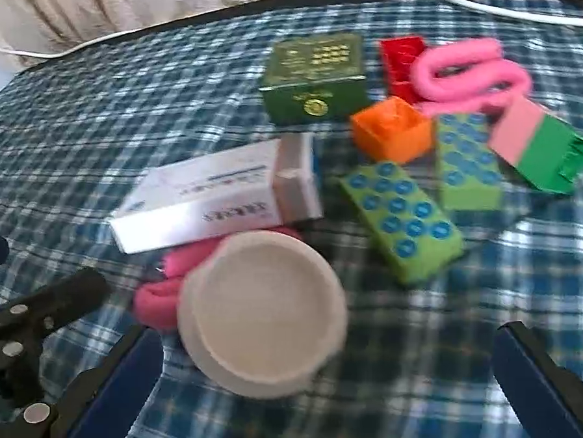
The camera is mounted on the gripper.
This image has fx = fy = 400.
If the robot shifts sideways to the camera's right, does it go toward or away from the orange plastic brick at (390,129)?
toward
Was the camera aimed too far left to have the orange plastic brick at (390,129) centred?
yes
